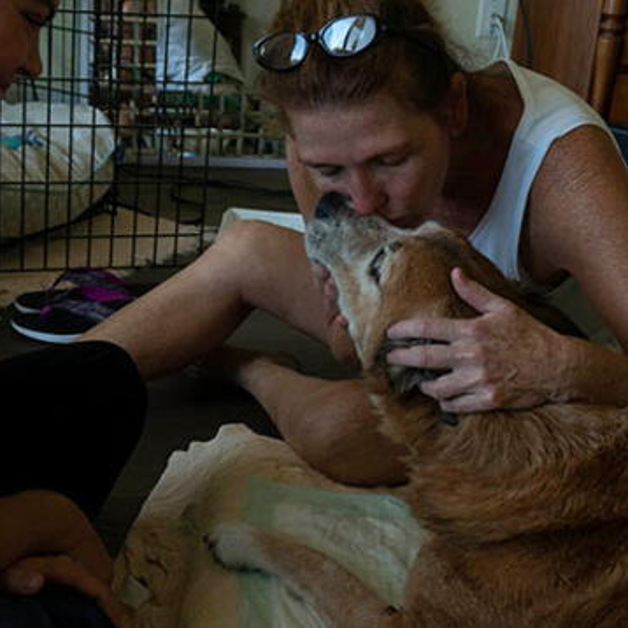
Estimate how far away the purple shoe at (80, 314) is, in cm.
255.7
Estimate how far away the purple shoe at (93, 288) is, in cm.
277.9
